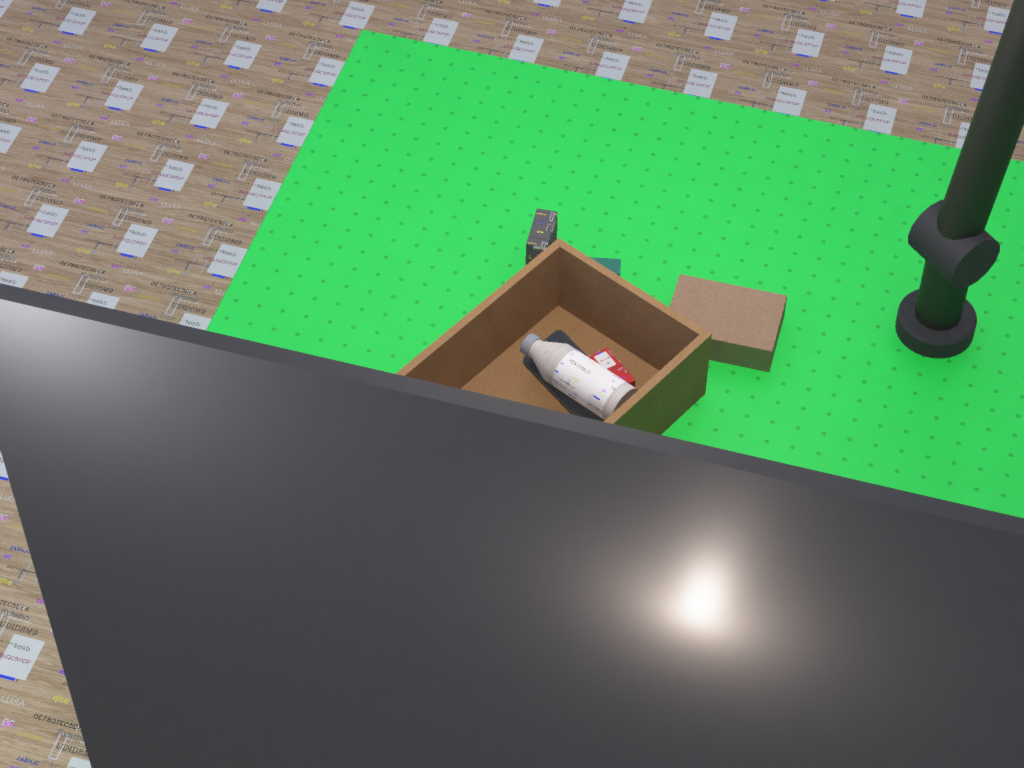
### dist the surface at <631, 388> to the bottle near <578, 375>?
7 centimetres

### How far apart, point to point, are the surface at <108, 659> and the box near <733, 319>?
93 centimetres

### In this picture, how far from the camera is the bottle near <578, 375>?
280 centimetres

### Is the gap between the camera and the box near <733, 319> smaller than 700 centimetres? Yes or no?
Yes

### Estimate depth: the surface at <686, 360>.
279 centimetres

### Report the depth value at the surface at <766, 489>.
208 centimetres

